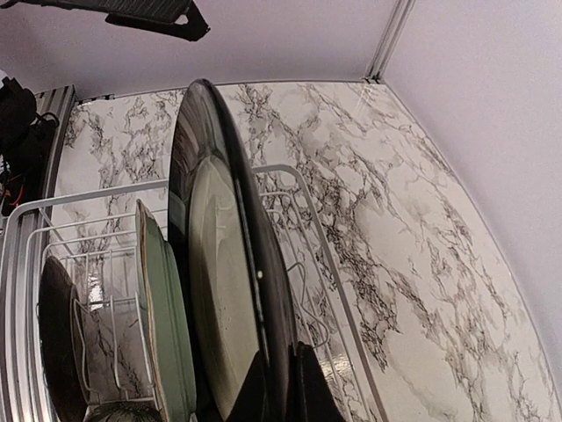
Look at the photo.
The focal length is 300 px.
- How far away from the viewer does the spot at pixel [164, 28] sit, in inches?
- 7.2 in.
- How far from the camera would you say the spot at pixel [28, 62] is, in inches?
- 16.5 in.
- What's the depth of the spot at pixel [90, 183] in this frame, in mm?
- 387 mm.
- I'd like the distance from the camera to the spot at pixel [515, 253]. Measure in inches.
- 16.8 in.
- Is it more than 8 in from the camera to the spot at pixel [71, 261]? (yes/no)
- Yes.
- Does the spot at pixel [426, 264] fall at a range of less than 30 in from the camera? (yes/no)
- Yes.
